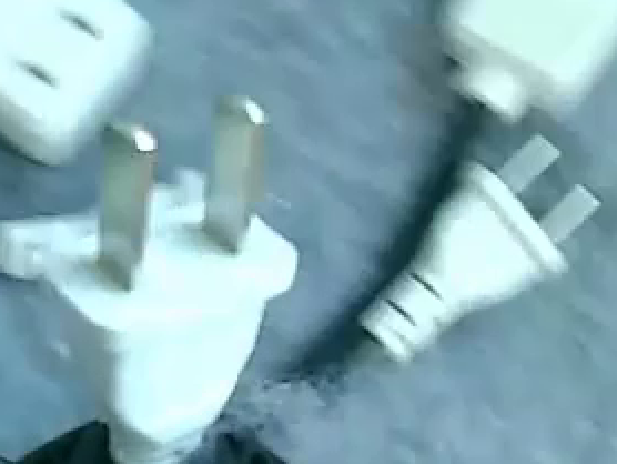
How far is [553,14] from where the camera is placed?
0.196 m

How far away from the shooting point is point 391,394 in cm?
19.6

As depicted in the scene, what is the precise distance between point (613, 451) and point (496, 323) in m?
0.035

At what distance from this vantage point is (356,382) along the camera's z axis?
194 millimetres

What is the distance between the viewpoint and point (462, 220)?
0.196 metres

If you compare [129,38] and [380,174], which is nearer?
[129,38]

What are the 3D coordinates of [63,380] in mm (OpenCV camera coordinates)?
(-45, 27, 180)

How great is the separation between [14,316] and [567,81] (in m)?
0.112

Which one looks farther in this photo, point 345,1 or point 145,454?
point 345,1

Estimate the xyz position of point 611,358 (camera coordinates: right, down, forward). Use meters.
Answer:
(0.061, 0.026, 0.209)

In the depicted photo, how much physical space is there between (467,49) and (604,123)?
0.134 ft

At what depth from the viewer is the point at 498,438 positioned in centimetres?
20.0

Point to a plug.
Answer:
(160, 298)

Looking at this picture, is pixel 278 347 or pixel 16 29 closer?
pixel 16 29

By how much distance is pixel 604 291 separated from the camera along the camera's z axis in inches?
8.34

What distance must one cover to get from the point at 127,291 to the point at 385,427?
10.0 cm

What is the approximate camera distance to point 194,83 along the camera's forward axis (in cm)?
19.7

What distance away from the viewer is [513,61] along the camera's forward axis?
194 millimetres
